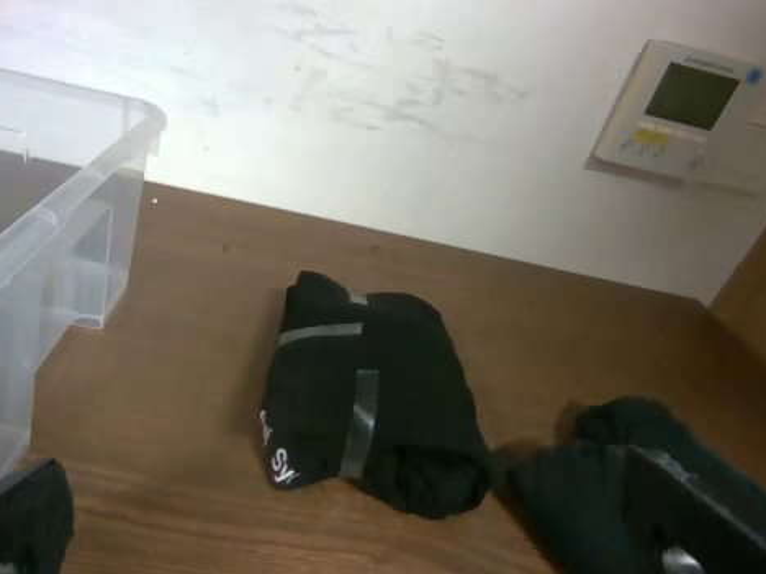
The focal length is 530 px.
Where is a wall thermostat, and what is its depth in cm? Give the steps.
Pixel: (689, 128)
Endpoints: (688, 178), (720, 56)
Span in pixels = √((720 - 688)² + (178 - 56)²) = 126 px
Real span ≈ 12.6 cm
Distance = focal length · real span / span in pixels = 530 · 12.6 / 126 = 53.0 cm
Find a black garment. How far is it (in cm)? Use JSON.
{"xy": [428, 466], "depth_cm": 28.6}
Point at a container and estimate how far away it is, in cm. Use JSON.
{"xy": [5, 149], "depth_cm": 38.3}
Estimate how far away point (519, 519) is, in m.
0.312
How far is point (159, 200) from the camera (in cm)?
56.5
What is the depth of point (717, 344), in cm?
59.3
